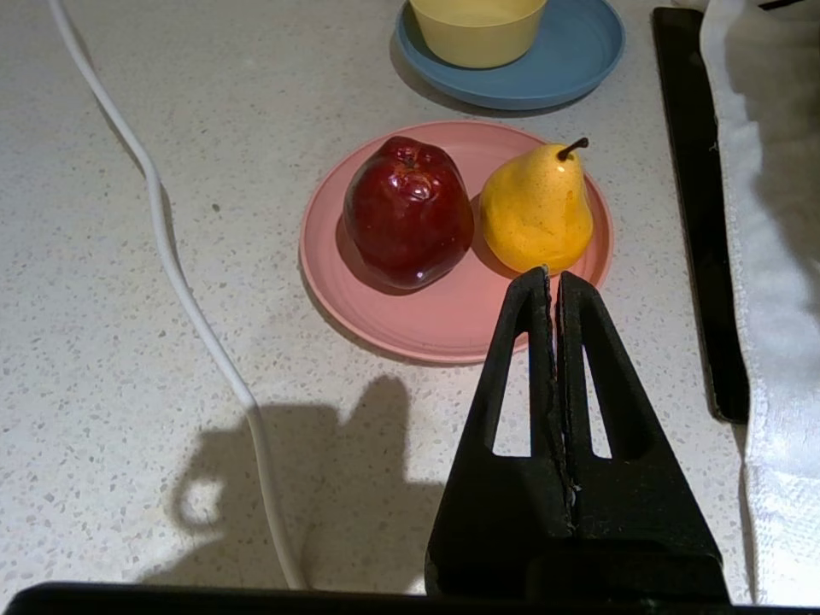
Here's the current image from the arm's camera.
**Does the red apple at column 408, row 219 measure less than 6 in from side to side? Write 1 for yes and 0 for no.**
1

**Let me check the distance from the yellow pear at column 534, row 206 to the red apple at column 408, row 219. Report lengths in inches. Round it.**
3 in

